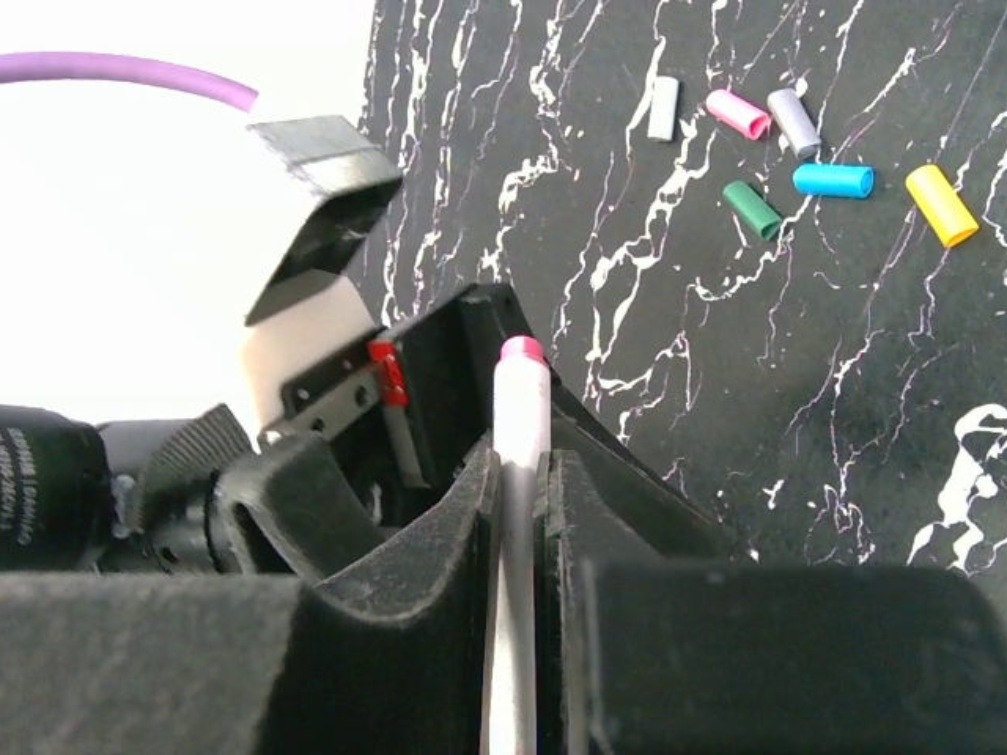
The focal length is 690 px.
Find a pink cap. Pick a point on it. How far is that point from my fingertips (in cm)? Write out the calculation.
Where the fingertips would meet: at (524, 463), depth ≈ 14.9 cm
Pink cap: at (730, 109), depth ≈ 31.7 cm
Forward = object depth − fingertip depth = 31.7 − 14.9 = 16.8 cm
Right of the fingertips ≈ 8.7 cm
Down from the fingertips ≈ -14.6 cm
Total distance = √(forward² + right² + down²) = √(16.8² + 8.7² + (-14.6)²) = 23.9 cm
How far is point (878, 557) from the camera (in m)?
0.288
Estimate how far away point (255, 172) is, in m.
0.143
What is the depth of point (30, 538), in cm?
16.1
